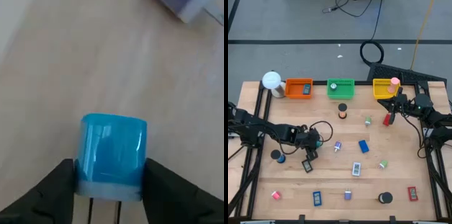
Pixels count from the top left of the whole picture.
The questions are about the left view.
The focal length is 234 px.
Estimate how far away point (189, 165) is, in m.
0.125
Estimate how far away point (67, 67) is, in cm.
12.6
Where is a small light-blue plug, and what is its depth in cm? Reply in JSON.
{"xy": [113, 154], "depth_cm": 9.1}
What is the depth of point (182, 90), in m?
0.130
